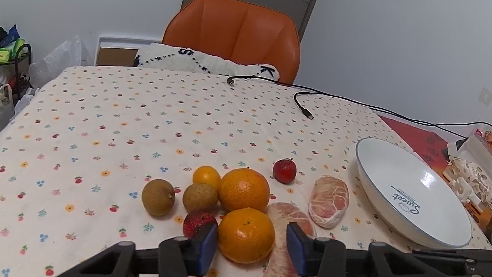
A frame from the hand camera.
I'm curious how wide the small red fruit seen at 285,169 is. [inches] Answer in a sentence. The estimated width of the small red fruit seen at 285,169 is 1.0 inches.
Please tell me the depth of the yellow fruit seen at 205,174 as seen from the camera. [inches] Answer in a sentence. Measured from the camera, the yellow fruit seen at 205,174 is 8.3 inches away.
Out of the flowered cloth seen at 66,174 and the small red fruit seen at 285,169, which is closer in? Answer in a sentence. For the flowered cloth seen at 66,174 versus the small red fruit seen at 285,169, closer to the camera is the flowered cloth.
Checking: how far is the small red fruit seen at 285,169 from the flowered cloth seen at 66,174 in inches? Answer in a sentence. From the small red fruit seen at 285,169 to the flowered cloth seen at 66,174 it is 8.4 inches.
